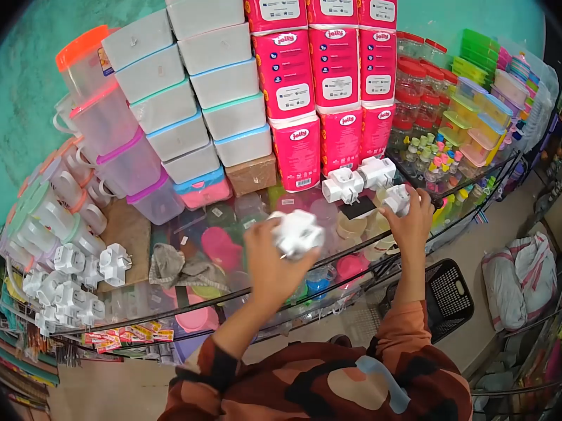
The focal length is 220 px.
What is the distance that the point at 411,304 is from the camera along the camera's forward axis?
306 millimetres

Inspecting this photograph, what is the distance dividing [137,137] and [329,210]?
433 mm

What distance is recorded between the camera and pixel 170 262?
1.213 feet

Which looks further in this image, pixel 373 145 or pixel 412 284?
pixel 373 145

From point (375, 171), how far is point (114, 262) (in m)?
0.61

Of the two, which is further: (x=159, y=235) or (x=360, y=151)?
(x=159, y=235)

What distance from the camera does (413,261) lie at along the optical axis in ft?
1.06

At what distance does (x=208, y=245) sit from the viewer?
0.50 meters

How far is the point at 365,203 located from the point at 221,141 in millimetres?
339

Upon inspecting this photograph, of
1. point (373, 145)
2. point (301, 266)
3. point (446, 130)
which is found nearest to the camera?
point (301, 266)

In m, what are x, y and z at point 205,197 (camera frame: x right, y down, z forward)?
(-0.165, -0.029, 0.453)

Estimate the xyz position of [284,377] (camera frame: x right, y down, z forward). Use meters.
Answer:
(0.004, 0.249, 0.250)

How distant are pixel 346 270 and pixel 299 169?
435mm

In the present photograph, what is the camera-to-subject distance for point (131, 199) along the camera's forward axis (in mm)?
383

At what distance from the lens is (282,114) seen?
1.243ft

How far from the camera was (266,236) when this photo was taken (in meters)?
0.31

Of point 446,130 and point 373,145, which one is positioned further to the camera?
point 446,130

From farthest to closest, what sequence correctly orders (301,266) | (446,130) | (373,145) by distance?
1. (446,130)
2. (373,145)
3. (301,266)

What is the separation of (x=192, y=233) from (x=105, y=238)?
0.892 feet

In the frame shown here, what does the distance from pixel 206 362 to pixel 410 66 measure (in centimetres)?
80.0

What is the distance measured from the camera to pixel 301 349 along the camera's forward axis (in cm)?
34.3

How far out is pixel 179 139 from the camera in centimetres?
35.1

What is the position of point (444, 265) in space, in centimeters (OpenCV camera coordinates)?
(103.3, 33.9, 103.9)
